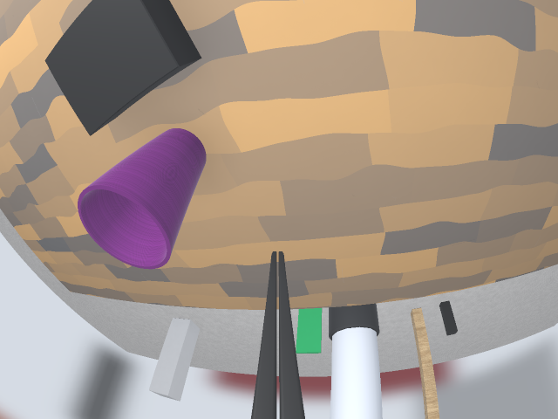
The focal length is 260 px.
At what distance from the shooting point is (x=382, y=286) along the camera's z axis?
1.099 feet

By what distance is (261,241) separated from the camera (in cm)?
29.8

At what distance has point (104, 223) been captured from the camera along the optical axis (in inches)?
6.72

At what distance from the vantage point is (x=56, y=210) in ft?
1.032

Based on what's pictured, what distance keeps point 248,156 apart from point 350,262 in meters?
0.178

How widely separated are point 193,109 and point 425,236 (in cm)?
27.5

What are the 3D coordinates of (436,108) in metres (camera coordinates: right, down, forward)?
(0.130, -0.083, 0.179)

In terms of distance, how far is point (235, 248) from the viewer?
12.24 inches

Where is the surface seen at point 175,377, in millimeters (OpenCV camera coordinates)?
(-1041, 1691, 2118)

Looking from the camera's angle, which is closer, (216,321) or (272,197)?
(272,197)

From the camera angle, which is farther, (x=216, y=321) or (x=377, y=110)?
(x=216, y=321)

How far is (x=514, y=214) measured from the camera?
0.231m

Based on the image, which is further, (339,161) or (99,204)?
(339,161)

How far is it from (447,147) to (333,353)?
1.136ft

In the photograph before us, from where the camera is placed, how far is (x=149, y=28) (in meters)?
0.125

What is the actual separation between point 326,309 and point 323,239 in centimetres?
207.7

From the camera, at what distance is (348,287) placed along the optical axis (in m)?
0.341
